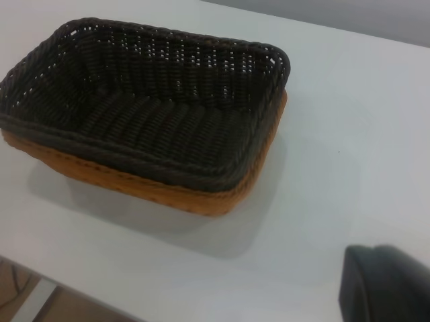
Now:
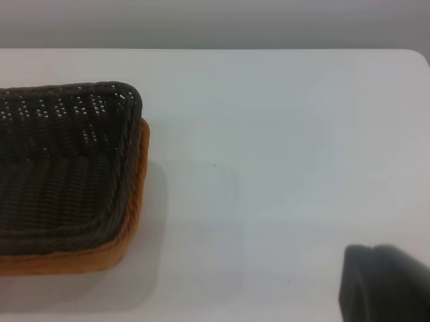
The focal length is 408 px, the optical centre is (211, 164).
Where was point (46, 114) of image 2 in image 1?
[198, 62]
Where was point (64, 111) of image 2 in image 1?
[215, 63]
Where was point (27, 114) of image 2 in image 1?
[182, 58]
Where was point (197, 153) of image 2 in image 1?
[326, 134]
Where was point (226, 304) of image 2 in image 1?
[316, 286]
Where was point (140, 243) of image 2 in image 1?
[249, 203]
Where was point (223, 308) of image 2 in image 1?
[312, 289]
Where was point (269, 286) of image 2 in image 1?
hidden
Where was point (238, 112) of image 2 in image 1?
[382, 104]
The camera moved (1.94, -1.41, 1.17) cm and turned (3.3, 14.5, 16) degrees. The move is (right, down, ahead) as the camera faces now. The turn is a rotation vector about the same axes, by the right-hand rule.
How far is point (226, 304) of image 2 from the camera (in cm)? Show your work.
Match in image 1: (316, 286)
Lens distortion: small
Corrected for the turn = (316, 286) rotated by (-3.3, -14.5, -16) degrees = (244, 287)
Disparity in x = 244 - 226 = 18 px
Pixels from centre = 244 - 211 = 33 px
Depth = (focal length × move right - pixels from centre × move ahead) / disparity = (408 × 1.94 - 33 × 1.17) / 18 = (791.52 - 38.61) / 18 = 752.91 / 18 = 41.8 cm
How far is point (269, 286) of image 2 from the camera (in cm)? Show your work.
Match in image 1: hidden, so can't triangulate
Estimated depth ≈ 43.4 cm
